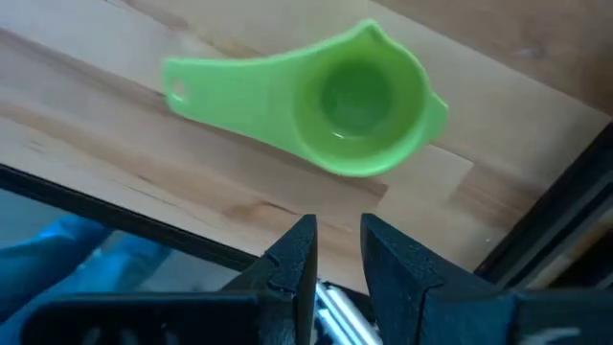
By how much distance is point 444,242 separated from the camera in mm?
219

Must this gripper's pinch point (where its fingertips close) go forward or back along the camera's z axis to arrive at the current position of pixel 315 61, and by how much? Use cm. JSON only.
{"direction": "forward", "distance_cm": 3.5}

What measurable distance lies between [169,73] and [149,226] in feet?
0.410

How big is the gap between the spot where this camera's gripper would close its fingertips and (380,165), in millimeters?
58

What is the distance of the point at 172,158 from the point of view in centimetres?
20.4

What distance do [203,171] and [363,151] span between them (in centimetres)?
10.7

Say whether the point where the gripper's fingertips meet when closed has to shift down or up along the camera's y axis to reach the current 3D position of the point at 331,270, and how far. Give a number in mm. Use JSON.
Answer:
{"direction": "down", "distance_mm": 56}

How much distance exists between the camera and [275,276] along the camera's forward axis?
0.205 feet

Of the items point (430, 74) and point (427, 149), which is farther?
point (427, 149)

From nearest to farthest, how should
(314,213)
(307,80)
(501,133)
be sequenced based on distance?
(307,80)
(501,133)
(314,213)

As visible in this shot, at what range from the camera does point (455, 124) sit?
17.8 cm

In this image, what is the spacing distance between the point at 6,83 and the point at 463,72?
0.268m

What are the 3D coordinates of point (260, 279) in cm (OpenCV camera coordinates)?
(-1.0, 2.1, 6.2)

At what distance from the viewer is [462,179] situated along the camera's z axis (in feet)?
0.638

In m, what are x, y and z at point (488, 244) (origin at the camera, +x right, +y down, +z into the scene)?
(0.124, 0.050, 0.217)

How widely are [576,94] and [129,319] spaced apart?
0.217 m

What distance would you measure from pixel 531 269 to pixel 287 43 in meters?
0.207

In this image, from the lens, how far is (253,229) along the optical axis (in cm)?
22.7

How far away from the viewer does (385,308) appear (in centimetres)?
8.1

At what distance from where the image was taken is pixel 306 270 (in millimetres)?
68

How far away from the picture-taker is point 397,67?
0.494ft

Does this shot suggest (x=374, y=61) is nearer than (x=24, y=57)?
Yes

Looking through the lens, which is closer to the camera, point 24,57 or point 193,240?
point 24,57

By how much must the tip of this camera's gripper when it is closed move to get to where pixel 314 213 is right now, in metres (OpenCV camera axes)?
(-0.009, 0.009, 0.106)

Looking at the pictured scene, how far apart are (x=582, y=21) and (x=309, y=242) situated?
0.575 ft

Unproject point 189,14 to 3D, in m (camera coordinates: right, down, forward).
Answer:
(-0.065, -0.084, 0.162)

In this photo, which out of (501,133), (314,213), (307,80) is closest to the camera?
(307,80)
